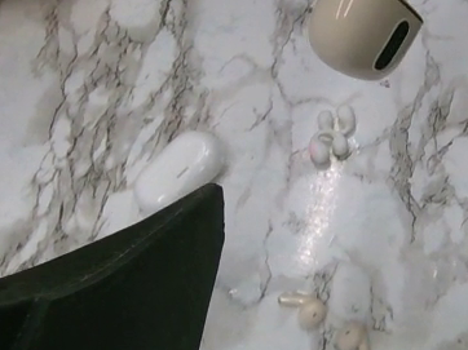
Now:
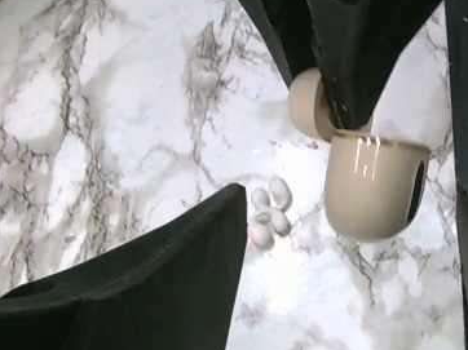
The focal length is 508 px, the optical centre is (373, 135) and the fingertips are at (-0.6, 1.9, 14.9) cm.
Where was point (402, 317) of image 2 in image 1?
[439, 258]
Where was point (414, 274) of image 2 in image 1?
[458, 222]
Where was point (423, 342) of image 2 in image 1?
[454, 286]
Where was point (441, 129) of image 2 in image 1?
out of view
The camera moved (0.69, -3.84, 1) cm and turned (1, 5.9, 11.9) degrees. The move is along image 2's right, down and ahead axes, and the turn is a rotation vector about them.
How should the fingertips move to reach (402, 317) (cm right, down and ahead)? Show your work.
Match in image 1: (439, 258)
Lens distortion: small
Without the rotation = (439, 258) rotated by (-1, -5.9, -11.9) degrees = (411, 255)
Parallax in y = 255 - 317 = -62 px
Pixels from centre = 255 - 135 = 120 px
Depth = (focal length × move down - pixels from centre × move ahead) / parallax = (508 × (-3.84) - 120 × 1) / (-62) = (-1950.72 - 120) / (-62) = -2070.72 / (-62) = 33.4 cm
Right of the camera = (x - centre x) × depth / focal length = (402 - 373) × 33.4 / 508 = 1.9 cm
Down from the camera = (y - centre y) × depth / focal length = (317 - 135) × 33.4 / 508 = 12.0 cm
Offset = (right, down, depth) - fingertips = (1.9, 12.0, 33.4) - (-0.6, 1.9, 14.9) = (2.5, 10.1, 18.5) cm
Would closing now pinch that exact spot? no
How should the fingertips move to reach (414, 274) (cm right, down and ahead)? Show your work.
Match in image 1: (458, 222)
Lens distortion: small
Without the rotation = (458, 222) rotated by (-1, -5.9, -11.9) degrees = (422, 216)
Parallax in y = 216 - 274 = -58 px
Pixels from centre = 216 - 135 = 81 px
Depth = (focal length × move down - pixels from centre × move ahead) / parallax = (508 × (-3.84) - 81 × 1) / (-58) = (-1950.72 - 81) / (-58) = -2031.72 / (-58) = 35.0 cm
Right of the camera = (x - centre x) × depth / focal length = (414 - 373) × 35.0 / 508 = 2.8 cm
Down from the camera = (y - centre y) × depth / focal length = (274 - 135) × 35.0 / 508 = 9.6 cm
Offset = (right, down, depth) - fingertips = (2.8, 9.6, 35.0) - (-0.6, 1.9, 14.9) = (3.4, 7.7, 20.1) cm
Would closing now pinch that exact spot? no
